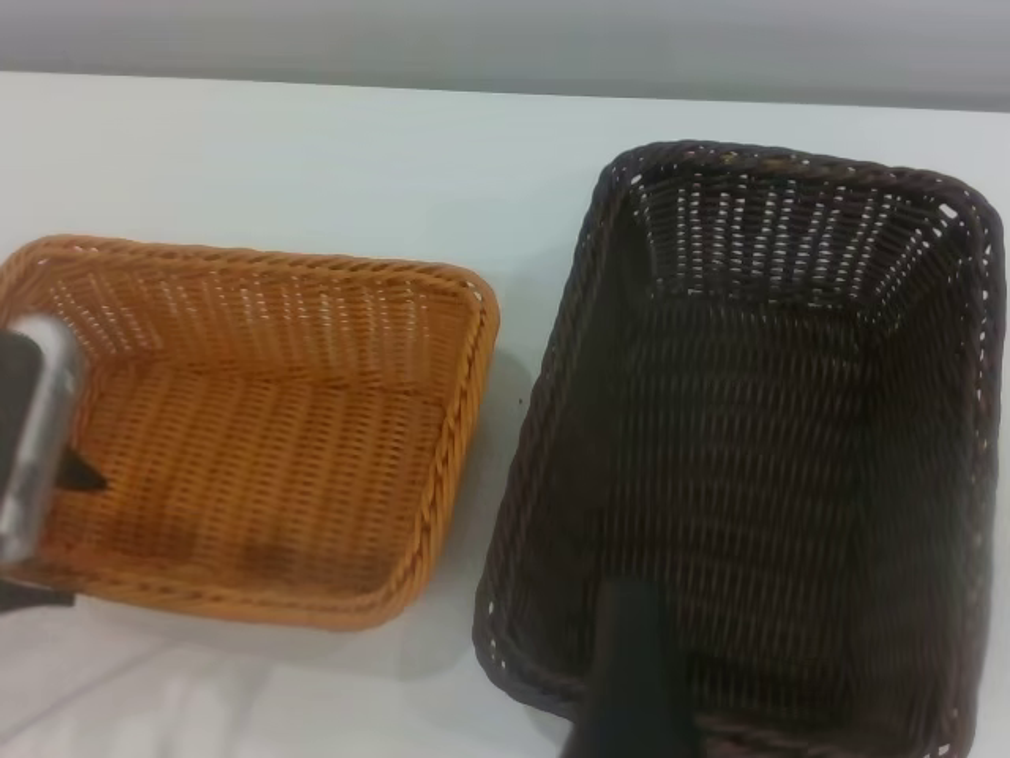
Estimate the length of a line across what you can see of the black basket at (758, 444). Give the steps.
Actual size ≈ 20.1 cm
Opposite edges: (523, 422), (994, 486)
Size in the image = √((994 − 523)² + (486 − 422)²) = 475 px
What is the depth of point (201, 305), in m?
0.562
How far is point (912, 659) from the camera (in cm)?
39.6
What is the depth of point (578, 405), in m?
0.471
